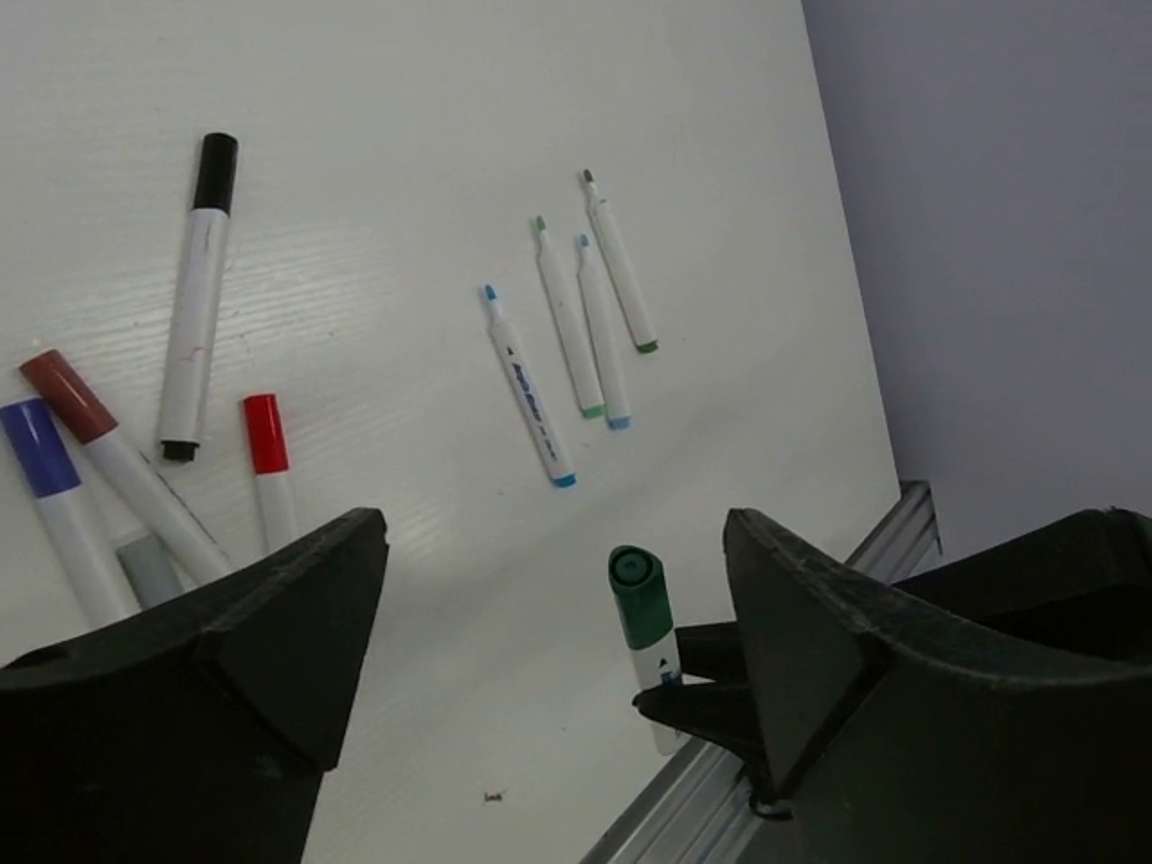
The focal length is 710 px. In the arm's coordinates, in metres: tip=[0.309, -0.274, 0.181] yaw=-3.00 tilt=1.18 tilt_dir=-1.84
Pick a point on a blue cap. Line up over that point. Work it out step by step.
Blue cap: at (26, 422)
Spot straight below the gripper: (264, 525)
Gap right in the picture ≈ -0.076 m
Gap up in the picture ≈ 0.032 m
Picture right, in the arm's axes = (cos(yaw), sin(yaw)) = (cos(-3.00), sin(-3.00)) = (-0.990, -0.141)
Picture up, in the arm's axes = (-sin(yaw), cos(yaw)) = (0.141, -0.990)
Move = gap right × picture right + gap up × picture up = -0.076 × (-0.990, -0.141) + 0.032 × (0.141, -0.990) = (0.080, -0.021) m
Target = tip + move = (0.309, -0.274) + (0.080, -0.021) = (0.389, -0.295) m
Length of the move = √(0.080² + (-0.021)²) = 0.083 m
Lined up before moving (within 0.02 m)? 0.083 ≥ 0.02, so no
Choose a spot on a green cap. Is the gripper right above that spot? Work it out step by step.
Green cap: at (634, 567)
Spot straight below the gripper: (264, 525)
Gap right in the picture ≈ 0.021 m
Gap up in the picture ≈ -0.011 m
Picture right, in the arm's axes = (cos(yaw), sin(yaw)) = (cos(-3.00), sin(-3.00)) = (-0.990, -0.141)
Picture up, in the arm's axes = (-sin(yaw), cos(yaw)) = (0.141, -0.990)
Move = gap right × picture right + gap up × picture up = 0.021 × (-0.990, -0.141) + (-0.011) × (0.141, -0.990) = (-0.022, 0.008) m
Target = tip + move = (0.309, -0.274) + (-0.022, 0.008) = (0.287, -0.266) m
Length of the move = √((-0.022)² + 0.008²) = 0.023 m
Lined up (within 0.02 m)? 0.023 ≥ 0.02, so no
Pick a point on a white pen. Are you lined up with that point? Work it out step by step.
White pen: at (553, 458)
Spot straight below the gripper: (264, 525)
Gap right in the picture ≈ 0.145 m
Gap up in the picture ≈ 0.036 m
Picture right, in the arm's axes = (cos(yaw), sin(yaw)) = (cos(-3.00), sin(-3.00)) = (-0.990, -0.141)
Picture up, in the arm's axes = (-sin(yaw), cos(yaw)) = (0.141, -0.990)
Move = gap right × picture right + gap up × picture up = 0.145 × (-0.990, -0.141) + 0.036 × (0.141, -0.990) = (-0.138, -0.056) m
Target = tip + move = (0.309, -0.274) + (-0.138, -0.056) = (0.171, -0.330) m
Length of the move = √((-0.138)² + (-0.056)²) = 0.149 m
Lined up (within 0.02 m)? 0.149 ≥ 0.02, so no
